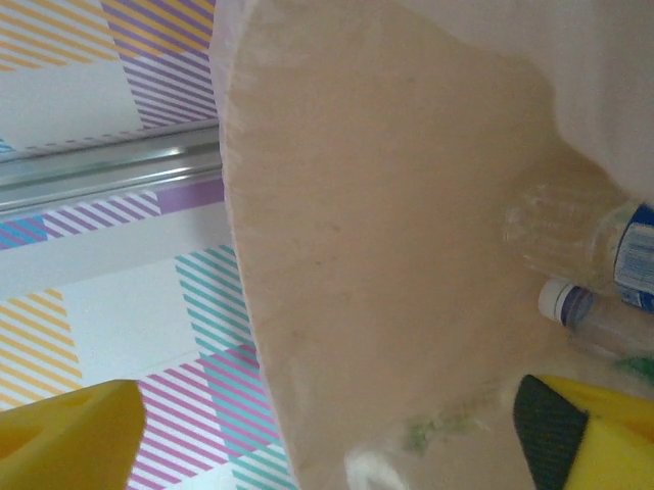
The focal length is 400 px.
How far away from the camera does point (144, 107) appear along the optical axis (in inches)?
11.01

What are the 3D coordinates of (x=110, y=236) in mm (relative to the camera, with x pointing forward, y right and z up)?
(331, -175, 8)

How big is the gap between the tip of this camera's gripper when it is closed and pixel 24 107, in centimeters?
26.5

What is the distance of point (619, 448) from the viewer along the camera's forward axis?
6.1 centimetres

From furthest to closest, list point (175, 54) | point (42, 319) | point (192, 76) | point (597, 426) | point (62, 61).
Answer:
point (42, 319) > point (192, 76) > point (175, 54) > point (62, 61) > point (597, 426)

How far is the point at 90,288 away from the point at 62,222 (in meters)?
0.06

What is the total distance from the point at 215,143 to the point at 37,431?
29.8 cm

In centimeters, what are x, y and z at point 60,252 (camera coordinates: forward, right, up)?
(31.9, -20.9, -0.5)

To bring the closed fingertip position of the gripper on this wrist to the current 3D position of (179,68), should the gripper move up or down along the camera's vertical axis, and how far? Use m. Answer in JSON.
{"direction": "up", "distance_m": 0.146}

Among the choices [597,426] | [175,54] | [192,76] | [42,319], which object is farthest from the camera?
[42,319]

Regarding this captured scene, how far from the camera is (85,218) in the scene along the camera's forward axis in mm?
328

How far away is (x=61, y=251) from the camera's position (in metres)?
0.32

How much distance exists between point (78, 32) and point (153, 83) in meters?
0.06

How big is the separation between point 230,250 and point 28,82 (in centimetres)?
18.4

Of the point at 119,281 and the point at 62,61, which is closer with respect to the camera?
the point at 62,61

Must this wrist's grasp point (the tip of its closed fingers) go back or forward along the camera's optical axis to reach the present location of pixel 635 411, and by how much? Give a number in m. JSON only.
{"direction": "back", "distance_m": 0.023}

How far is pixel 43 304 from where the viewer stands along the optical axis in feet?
1.02

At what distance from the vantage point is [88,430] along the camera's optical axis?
0.240 feet

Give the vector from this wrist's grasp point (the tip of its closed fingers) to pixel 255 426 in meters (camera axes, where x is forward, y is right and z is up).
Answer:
(0.245, -0.057, -0.117)

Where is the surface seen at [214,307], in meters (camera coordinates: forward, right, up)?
(0.344, -0.093, -0.053)

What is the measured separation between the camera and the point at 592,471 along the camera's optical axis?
0.223ft

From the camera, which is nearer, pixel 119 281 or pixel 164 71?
pixel 164 71

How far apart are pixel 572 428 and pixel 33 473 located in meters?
0.09

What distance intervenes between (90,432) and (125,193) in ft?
0.98

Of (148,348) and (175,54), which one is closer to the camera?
(175,54)

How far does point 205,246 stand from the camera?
350 mm

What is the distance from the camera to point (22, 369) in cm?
30.0
